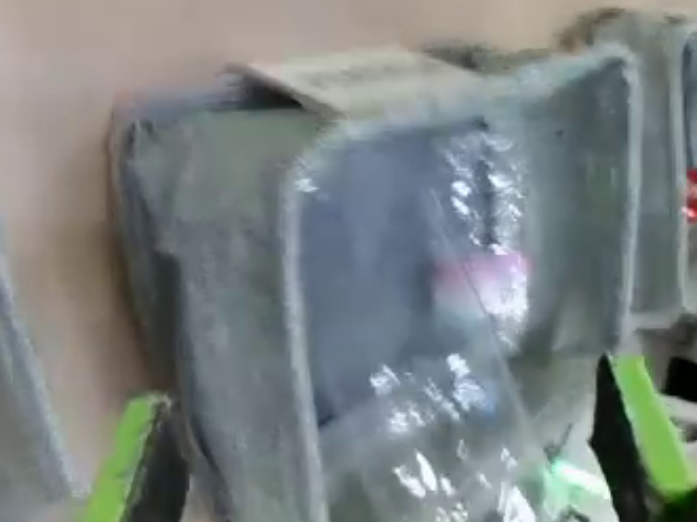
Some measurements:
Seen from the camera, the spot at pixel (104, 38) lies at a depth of 30.6 cm.
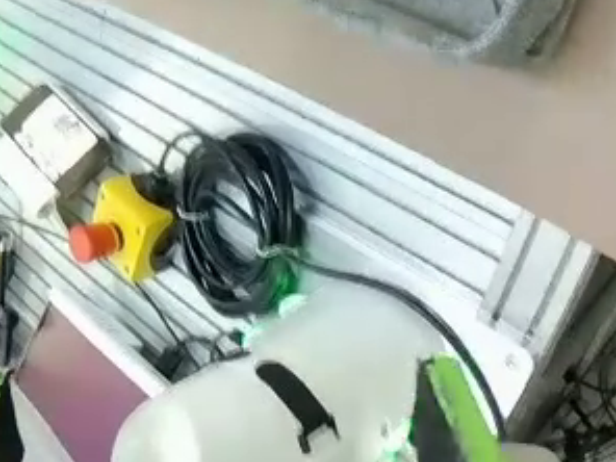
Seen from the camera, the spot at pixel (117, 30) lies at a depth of 71.7 cm.
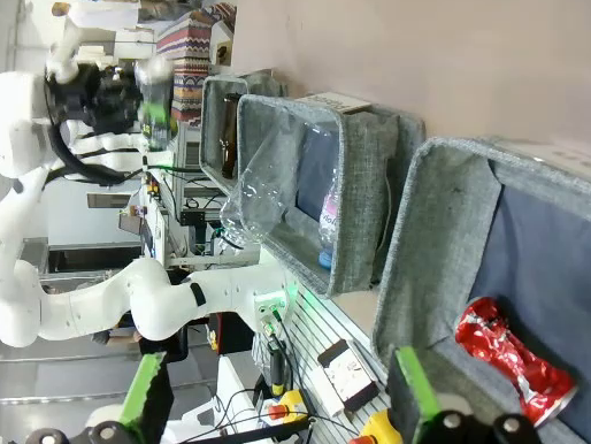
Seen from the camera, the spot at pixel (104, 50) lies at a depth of 419.4 cm.
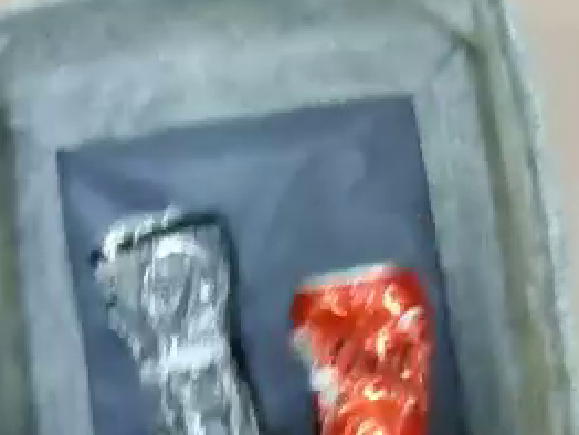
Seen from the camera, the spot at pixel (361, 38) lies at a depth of 34.4 cm.
